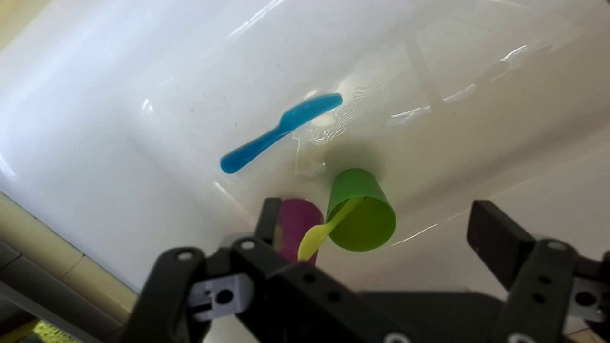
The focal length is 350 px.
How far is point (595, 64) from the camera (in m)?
0.376
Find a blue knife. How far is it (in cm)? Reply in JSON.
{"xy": [281, 131], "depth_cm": 41.7}
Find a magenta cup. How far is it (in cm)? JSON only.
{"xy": [298, 219], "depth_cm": 43.7}
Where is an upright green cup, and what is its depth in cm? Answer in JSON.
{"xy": [366, 226], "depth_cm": 41.8}
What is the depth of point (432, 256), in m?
0.505
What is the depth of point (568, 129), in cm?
41.1
